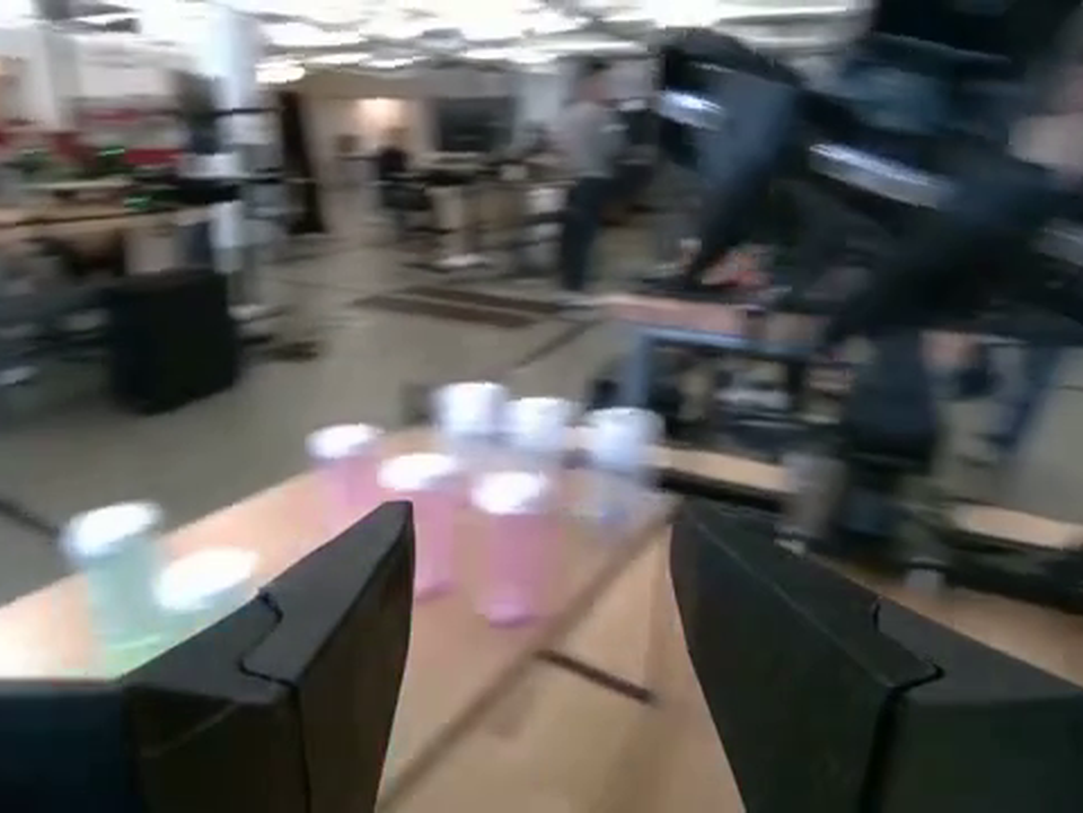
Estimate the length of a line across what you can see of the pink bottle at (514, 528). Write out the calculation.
Physical size ~ 6.5 cm
Opposite edges: (512, 473), (518, 622)
Apparent size = sqrt((518 - 512)**2 + (622 - 473)**2) = 149 px
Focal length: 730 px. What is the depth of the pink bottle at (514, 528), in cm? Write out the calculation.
Depth = focal length * physical size / apparent size = 730 * 6.5 / 149 = 31.8 cm
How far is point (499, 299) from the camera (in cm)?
500.3
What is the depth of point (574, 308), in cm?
470.1
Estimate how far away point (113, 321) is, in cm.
306.0
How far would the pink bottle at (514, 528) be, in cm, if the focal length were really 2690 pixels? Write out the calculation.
Depth = focal length * physical size / apparent size = 2690 * 6.5 / 149 = 117.3 cm
